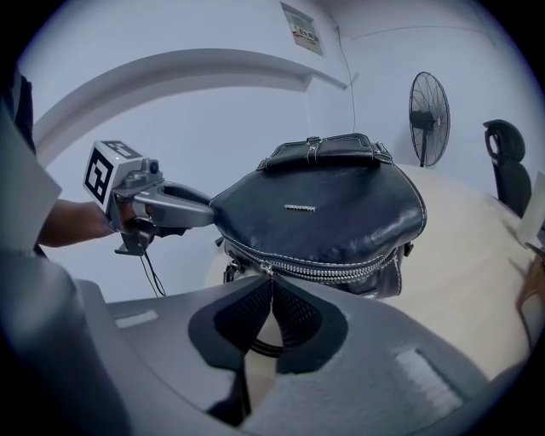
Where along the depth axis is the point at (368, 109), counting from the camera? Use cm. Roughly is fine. 91
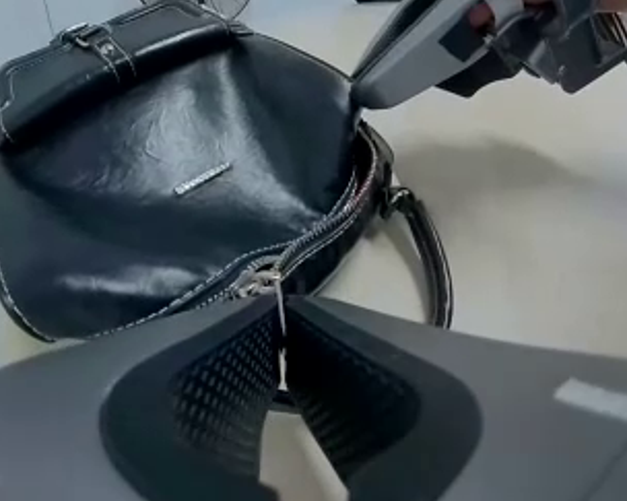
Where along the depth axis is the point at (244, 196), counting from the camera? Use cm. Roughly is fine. 15
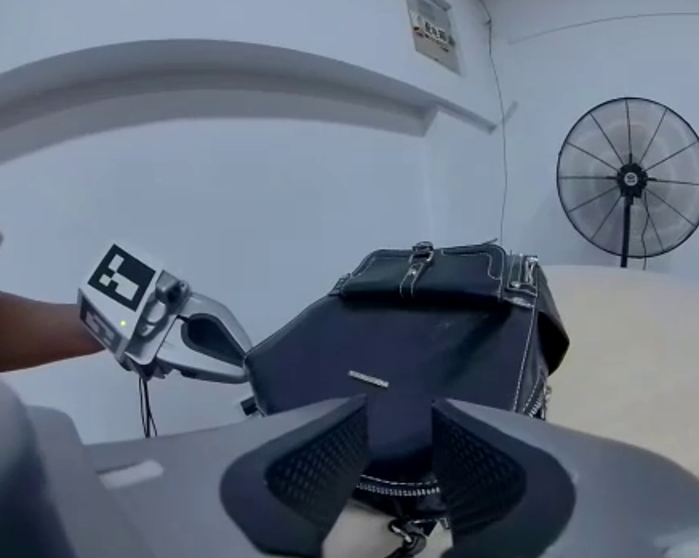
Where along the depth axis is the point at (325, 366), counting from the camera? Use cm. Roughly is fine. 20
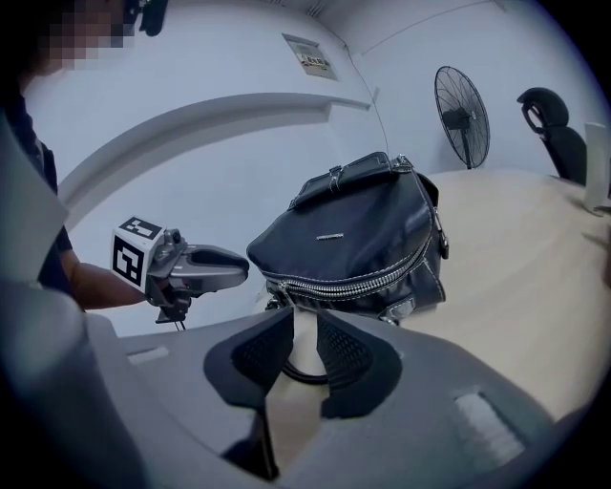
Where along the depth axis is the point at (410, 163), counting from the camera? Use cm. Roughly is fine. 19
